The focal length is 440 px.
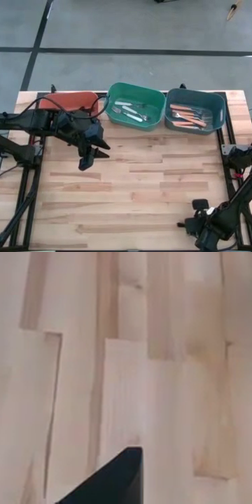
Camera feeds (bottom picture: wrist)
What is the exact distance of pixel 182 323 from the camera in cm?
48.2

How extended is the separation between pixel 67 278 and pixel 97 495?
0.433m

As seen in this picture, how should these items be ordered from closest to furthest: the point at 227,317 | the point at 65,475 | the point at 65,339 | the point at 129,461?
1. the point at 129,461
2. the point at 65,475
3. the point at 65,339
4. the point at 227,317

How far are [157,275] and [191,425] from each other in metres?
0.189

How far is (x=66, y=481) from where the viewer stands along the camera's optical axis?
38.1 centimetres

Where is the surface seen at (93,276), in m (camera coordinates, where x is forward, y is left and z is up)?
(0.493, 0.035, 0.113)

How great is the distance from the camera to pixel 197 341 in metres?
0.474

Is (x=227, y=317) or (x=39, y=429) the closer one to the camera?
(x=39, y=429)

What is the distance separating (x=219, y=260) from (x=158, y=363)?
17.8cm

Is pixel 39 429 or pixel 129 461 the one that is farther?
pixel 39 429

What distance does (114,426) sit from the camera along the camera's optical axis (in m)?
0.412

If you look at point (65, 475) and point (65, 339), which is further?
point (65, 339)

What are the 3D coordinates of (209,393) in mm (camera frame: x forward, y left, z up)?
(444, -87, -16)

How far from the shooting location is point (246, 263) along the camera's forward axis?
21.39 inches

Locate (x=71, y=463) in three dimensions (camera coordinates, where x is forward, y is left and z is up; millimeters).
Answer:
(390, 47, -76)

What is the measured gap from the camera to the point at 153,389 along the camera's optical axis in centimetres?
43.7

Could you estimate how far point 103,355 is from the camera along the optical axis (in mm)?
447

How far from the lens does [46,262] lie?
493mm

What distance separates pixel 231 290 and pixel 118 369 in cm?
18.2

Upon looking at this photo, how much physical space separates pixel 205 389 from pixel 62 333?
158mm

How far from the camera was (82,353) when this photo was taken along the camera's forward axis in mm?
444

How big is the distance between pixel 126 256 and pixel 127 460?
449 millimetres

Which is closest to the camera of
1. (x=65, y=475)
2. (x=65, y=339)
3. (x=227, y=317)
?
(x=65, y=475)
